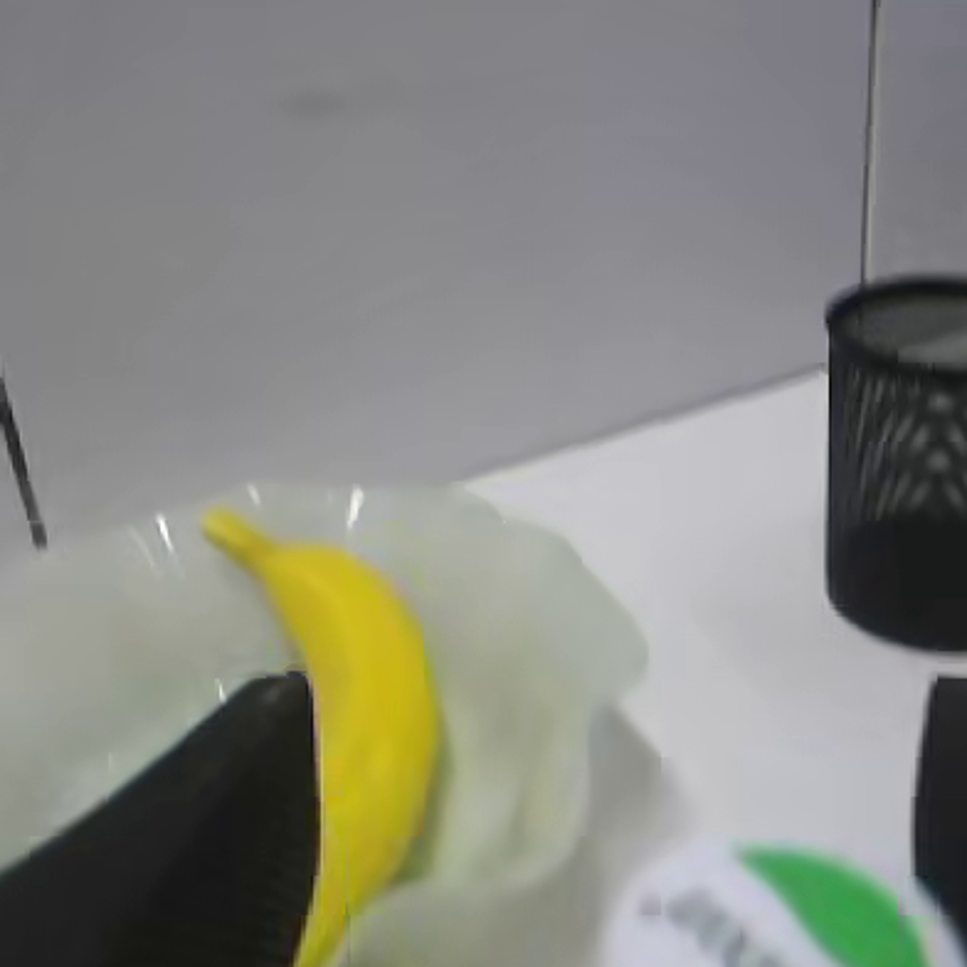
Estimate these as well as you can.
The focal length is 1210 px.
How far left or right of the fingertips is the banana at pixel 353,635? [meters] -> left by 0.074 m
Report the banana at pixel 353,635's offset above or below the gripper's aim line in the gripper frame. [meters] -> down by 0.114 m
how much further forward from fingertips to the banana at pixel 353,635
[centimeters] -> 22.4 cm
